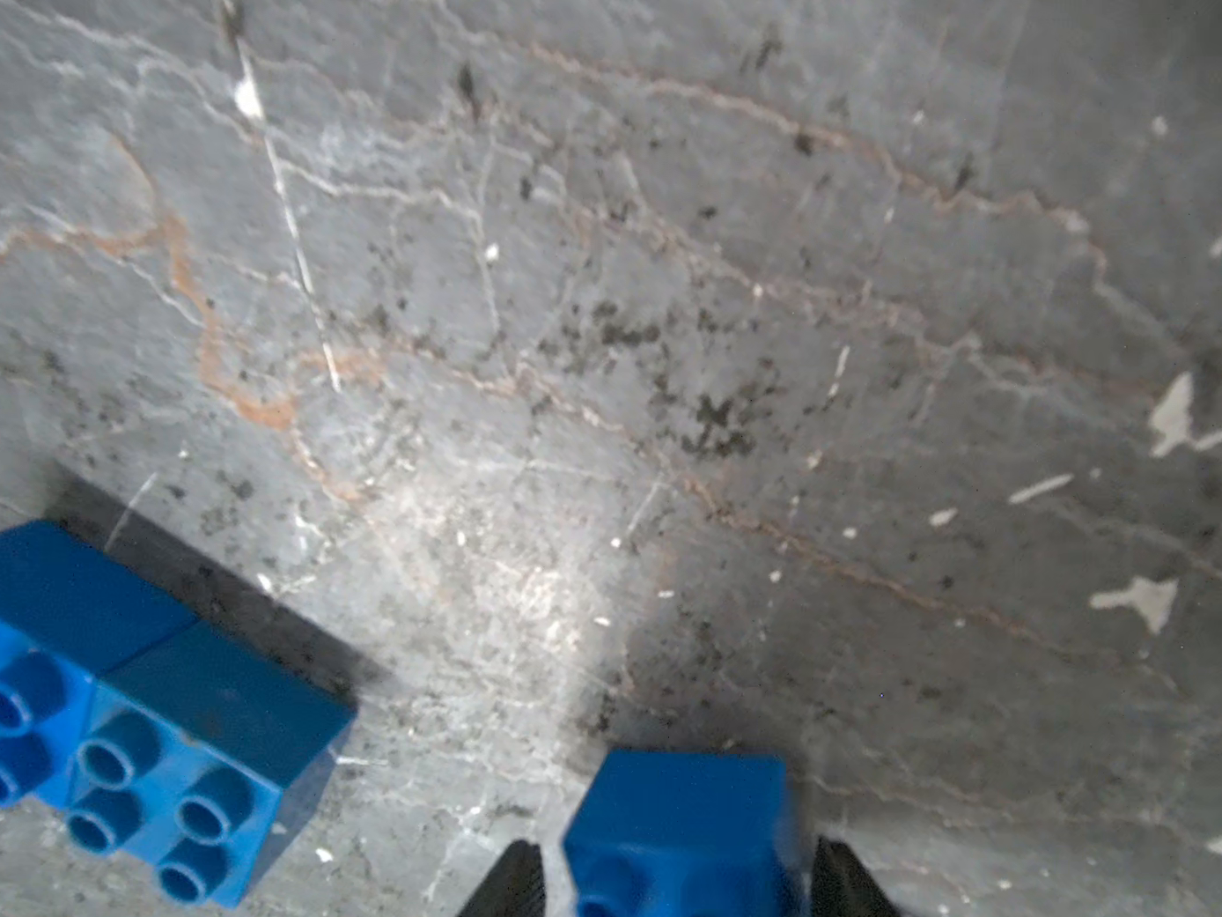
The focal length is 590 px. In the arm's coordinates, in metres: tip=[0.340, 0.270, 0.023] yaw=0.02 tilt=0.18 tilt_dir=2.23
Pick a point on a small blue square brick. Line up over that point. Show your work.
Small blue square brick: at (685, 824)
Where the gripper would land: (691, 868)
Error right in the picture ≈ -0.001 m
Error up in the picture ≈ 0.012 m
Picture right, in the arm's axes = (cos(yaw), sin(yaw)) = (cos(0.02), sin(0.02)) = (1.000, 0.020)
Picture up, in the arm's axes = (-sin(yaw), cos(yaw)) = (-0.020, 1.000)
Move = error right × picture right + error up × picture up = -0.001 × (1.000, 0.020) + 0.012 × (-0.020, 1.000) = (-0.001, 0.012) m
Goal = tip + move = (0.340, 0.270) + (-0.001, 0.012) = (0.339, 0.282) m
Distance to move = √((-0.001)² + 0.012²) = 0.012 m
Lined up already (within 0.02 m)? 0.012 < 0.02, so yes
